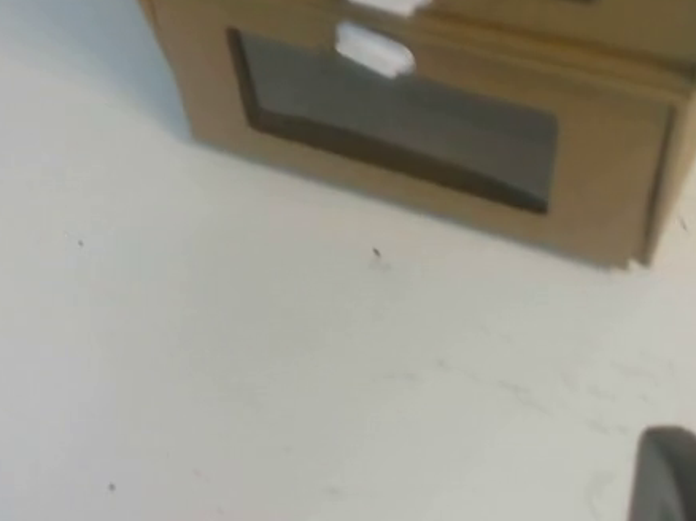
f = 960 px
- point (436,502) depth estimate: 46.7 cm
- point (112,205) depth value: 60.4 cm
- farthest of point (124,197) and point (331,445): Point (124,197)
- point (572,91) observed depth: 41.1 cm
- point (690,45) distance from lens: 36.4 cm
- d(point (572,91), point (436,502)): 20.5 cm
- point (105,158) camera depth: 62.4 cm
